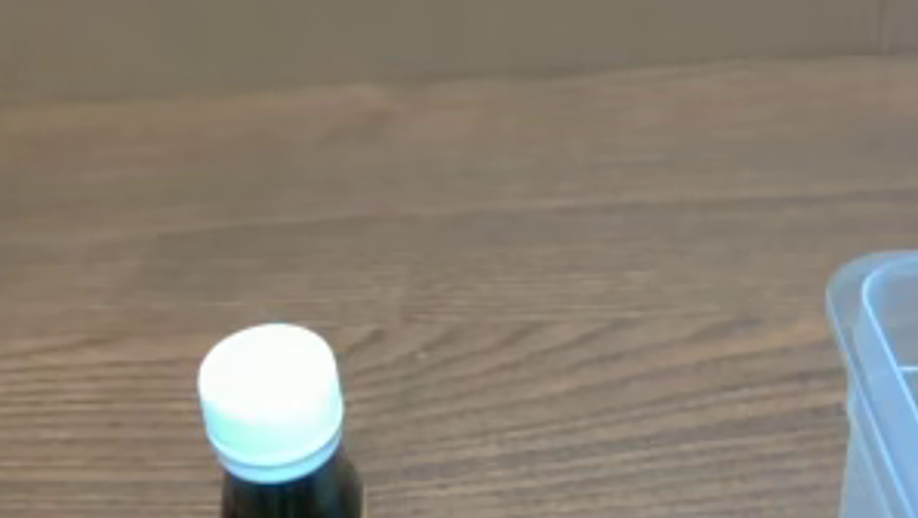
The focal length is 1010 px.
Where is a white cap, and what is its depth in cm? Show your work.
Location: (269, 380)
Opposite edges: (257, 329), (287, 480)
Size in the image = √((287 - 257)² + (480 - 329)²) = 154 px
Physical size ≈ 3.3 cm
Distance = focal length × physical size / size in the image = 1010 × 3.3 / 154 = 21.6 cm
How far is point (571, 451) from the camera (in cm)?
33.3
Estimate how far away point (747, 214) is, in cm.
45.1
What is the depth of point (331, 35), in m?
0.607
